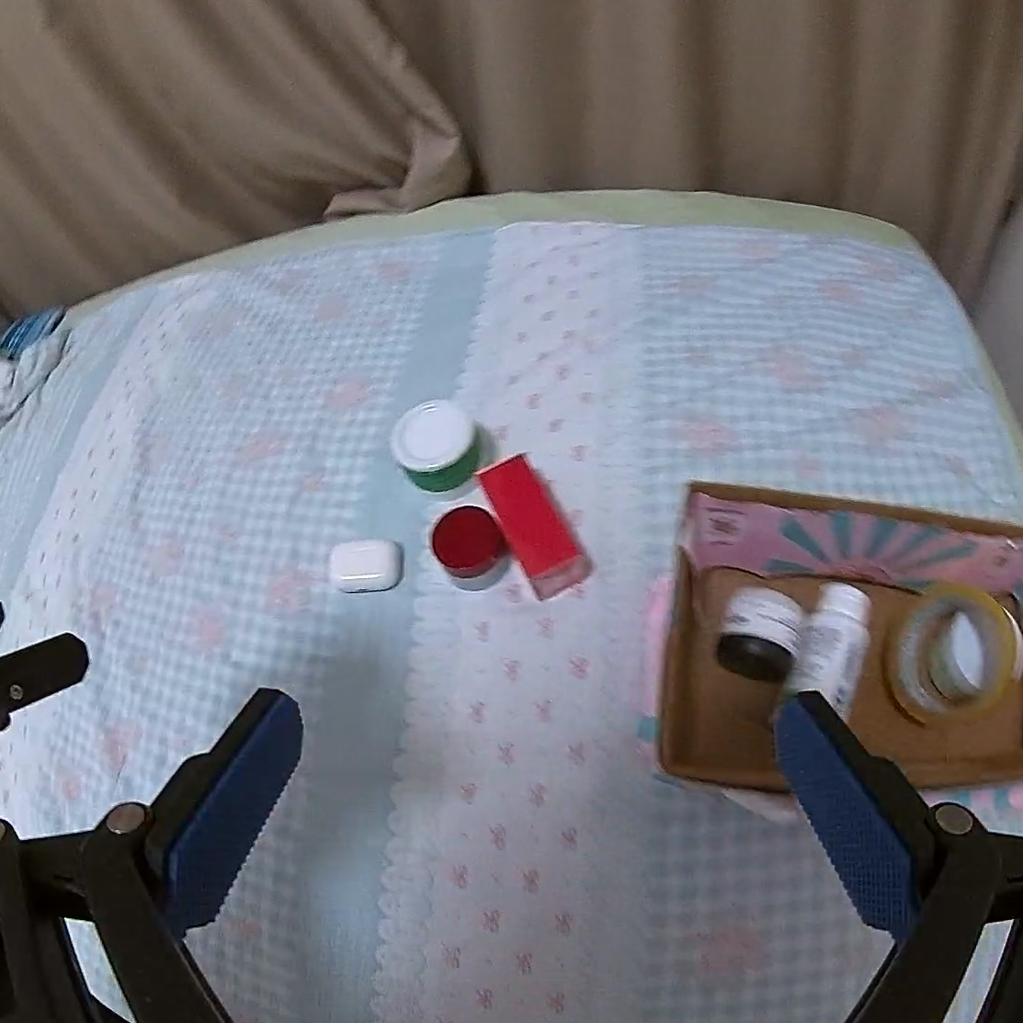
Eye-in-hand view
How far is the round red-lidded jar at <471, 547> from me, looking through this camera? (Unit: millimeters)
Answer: Depth: 406mm.
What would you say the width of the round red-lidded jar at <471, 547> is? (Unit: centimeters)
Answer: roughly 5.0cm
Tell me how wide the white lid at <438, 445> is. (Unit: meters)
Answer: Just about 0.067m.
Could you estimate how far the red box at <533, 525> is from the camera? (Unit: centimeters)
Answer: Its depth is about 40.5cm.
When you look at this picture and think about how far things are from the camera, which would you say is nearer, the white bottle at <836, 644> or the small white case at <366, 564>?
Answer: The white bottle is closest.
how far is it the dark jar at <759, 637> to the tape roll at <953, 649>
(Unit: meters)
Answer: Looks like 0.149m.
